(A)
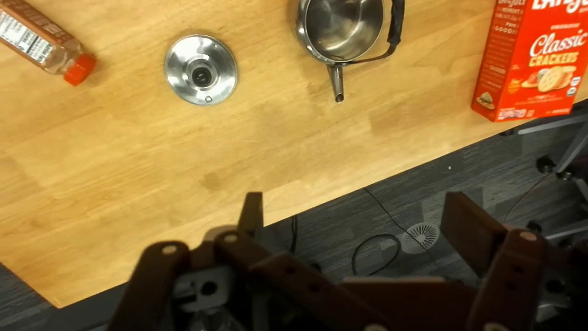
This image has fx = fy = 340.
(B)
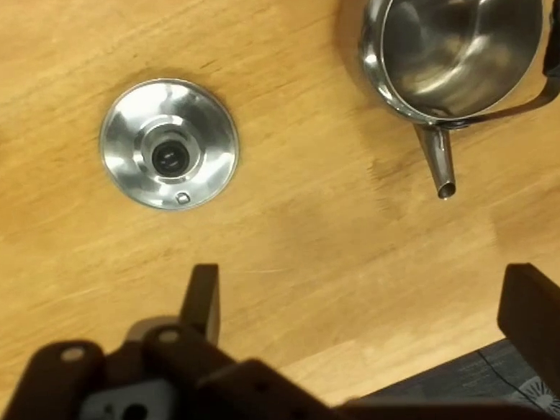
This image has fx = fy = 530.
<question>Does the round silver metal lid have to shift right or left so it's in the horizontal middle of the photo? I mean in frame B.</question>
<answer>Right.</answer>
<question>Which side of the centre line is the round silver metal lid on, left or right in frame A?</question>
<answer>Left.</answer>
